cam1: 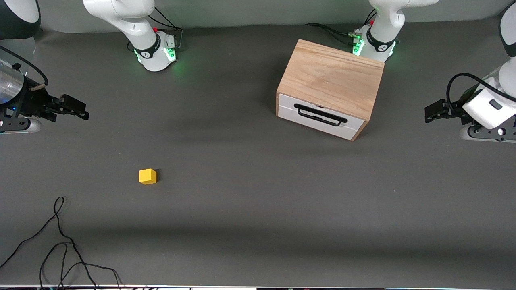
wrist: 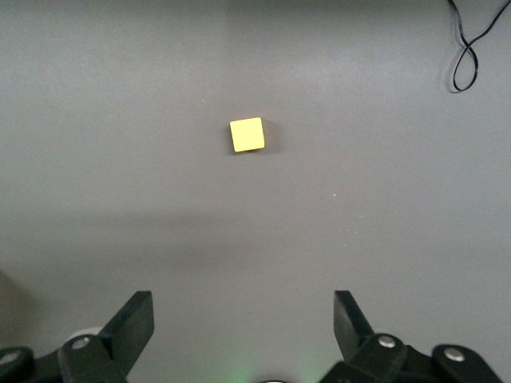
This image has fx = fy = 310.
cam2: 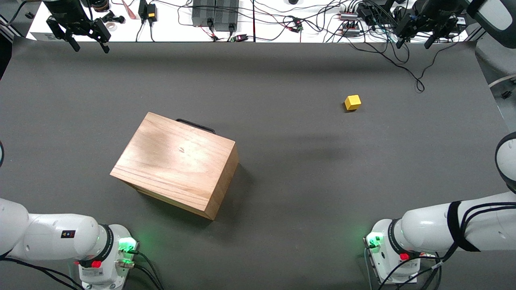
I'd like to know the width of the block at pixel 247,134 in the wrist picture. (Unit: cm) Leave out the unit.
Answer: 5.1
